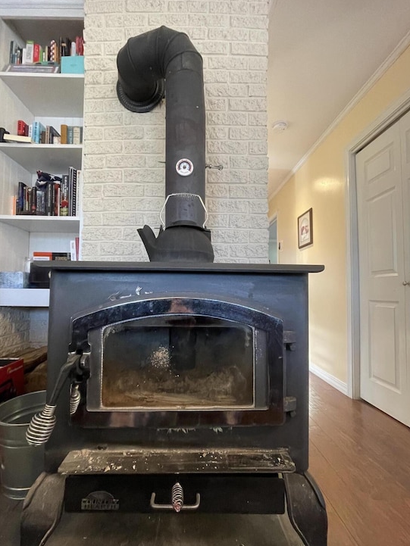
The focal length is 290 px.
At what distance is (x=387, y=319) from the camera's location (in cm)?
218

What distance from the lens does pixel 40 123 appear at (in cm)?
179

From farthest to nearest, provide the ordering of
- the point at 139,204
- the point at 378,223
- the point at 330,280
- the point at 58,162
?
the point at 330,280 → the point at 378,223 → the point at 58,162 → the point at 139,204

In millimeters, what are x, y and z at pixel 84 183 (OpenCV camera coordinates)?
(-593, -435, 1406)

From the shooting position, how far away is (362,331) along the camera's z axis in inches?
96.5

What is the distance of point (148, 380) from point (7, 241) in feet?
4.68

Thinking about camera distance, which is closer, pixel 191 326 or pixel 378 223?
pixel 191 326

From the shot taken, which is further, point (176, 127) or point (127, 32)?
point (127, 32)

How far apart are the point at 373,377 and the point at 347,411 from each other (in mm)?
375

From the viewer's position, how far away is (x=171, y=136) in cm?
108

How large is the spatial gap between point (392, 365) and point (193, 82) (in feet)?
7.19

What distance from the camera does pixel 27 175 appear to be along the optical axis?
1916 mm

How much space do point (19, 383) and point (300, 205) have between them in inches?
136

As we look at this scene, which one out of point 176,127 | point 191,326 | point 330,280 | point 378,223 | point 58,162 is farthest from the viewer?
point 330,280

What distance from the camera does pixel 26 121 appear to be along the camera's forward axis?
1861 mm

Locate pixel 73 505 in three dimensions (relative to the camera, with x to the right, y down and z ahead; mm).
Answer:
(-358, 634, 749)

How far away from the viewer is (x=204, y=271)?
84 cm

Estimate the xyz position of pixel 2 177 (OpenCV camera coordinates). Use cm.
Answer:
(-120, -56, 168)

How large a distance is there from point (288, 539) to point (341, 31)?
103 inches

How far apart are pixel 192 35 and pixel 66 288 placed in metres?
1.41

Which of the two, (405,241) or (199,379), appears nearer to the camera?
(199,379)

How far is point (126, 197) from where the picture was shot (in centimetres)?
141

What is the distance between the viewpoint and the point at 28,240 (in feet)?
6.33
